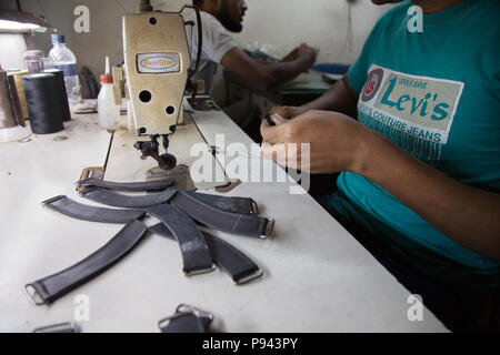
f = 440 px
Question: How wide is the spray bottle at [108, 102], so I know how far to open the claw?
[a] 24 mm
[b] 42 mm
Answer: [b] 42 mm

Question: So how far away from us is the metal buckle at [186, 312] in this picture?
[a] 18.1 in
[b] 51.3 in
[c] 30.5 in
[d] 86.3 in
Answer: [a] 18.1 in

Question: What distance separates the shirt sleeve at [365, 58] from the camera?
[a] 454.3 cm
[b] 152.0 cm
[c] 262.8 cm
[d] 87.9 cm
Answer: [d] 87.9 cm

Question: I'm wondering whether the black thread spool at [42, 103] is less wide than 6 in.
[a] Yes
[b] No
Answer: [a] Yes

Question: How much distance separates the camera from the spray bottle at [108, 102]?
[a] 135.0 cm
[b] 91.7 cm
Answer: [b] 91.7 cm

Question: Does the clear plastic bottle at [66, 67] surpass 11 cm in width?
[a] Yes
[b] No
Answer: [b] No

